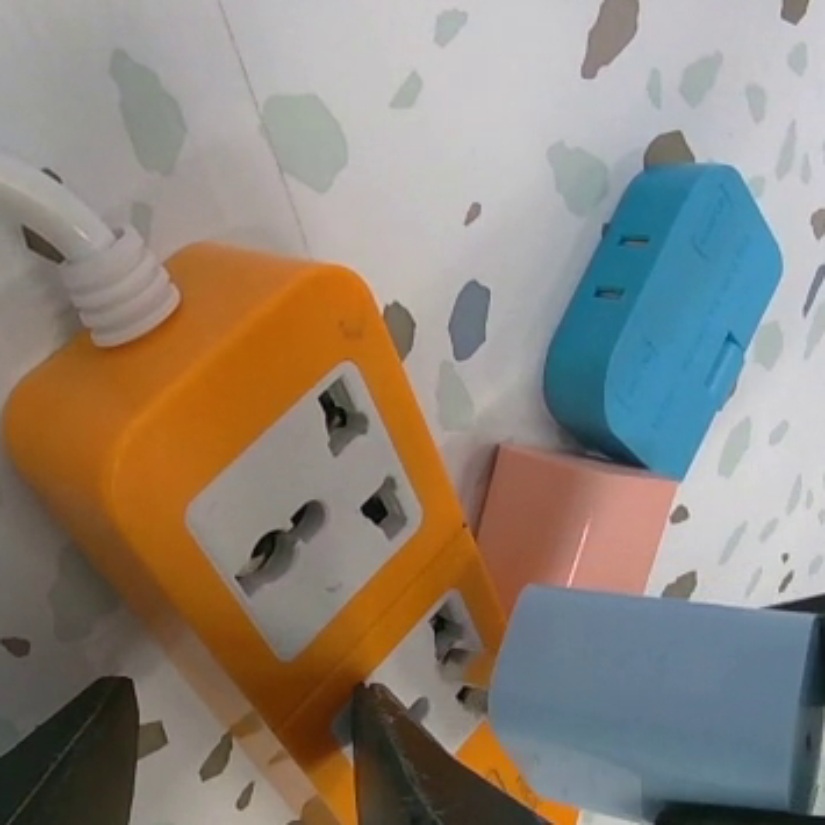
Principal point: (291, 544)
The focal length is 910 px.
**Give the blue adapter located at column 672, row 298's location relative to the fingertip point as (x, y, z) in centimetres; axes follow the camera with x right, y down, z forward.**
9.1, -7.8, 4.9

